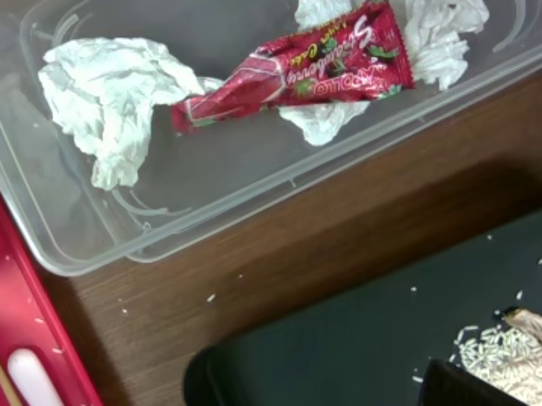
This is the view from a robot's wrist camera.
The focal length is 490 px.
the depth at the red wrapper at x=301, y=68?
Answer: ~0.28 m
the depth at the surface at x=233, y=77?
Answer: ~0.28 m
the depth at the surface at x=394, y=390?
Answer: ~0.31 m
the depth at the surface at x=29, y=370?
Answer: ~0.30 m
